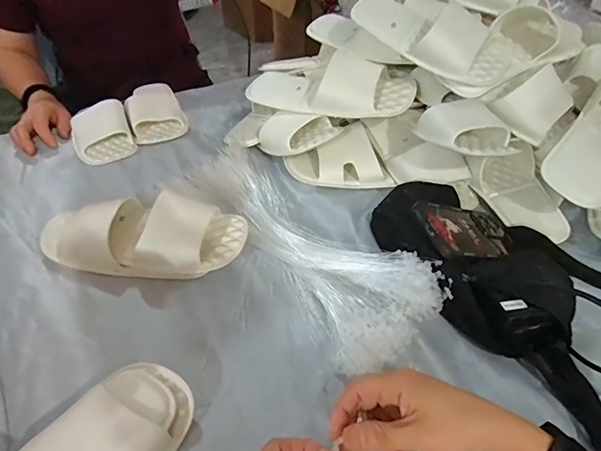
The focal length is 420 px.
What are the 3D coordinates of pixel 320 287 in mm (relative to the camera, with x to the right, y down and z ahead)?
(23, 72, 486)

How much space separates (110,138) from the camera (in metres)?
0.719

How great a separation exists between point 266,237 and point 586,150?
423 mm

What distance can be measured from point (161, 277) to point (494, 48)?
23.22 inches

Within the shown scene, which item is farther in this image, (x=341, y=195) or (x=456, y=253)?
(x=341, y=195)

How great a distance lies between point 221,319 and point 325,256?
0.472ft

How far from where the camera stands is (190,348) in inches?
17.32

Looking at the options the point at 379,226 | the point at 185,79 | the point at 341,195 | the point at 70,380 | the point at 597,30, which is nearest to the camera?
the point at 70,380

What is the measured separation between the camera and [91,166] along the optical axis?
0.674 meters

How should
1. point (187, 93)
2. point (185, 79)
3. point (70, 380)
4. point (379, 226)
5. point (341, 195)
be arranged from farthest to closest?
1. point (185, 79)
2. point (187, 93)
3. point (341, 195)
4. point (379, 226)
5. point (70, 380)

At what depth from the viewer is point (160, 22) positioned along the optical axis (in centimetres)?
95.6

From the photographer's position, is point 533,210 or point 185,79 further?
point 185,79

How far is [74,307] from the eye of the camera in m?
0.481

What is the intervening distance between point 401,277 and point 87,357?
1.135 feet

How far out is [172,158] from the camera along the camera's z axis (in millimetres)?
702

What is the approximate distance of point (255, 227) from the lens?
21.78 inches

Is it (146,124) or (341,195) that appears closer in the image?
(341,195)

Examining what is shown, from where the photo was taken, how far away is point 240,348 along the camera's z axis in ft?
1.453

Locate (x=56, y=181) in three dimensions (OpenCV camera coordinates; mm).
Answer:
(-386, -69, 649)

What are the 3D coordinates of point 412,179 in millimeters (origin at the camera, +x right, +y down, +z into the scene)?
(170, -70, 632)

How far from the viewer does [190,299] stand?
1.600ft

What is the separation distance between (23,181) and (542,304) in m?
0.735

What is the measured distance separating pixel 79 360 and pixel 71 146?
437mm
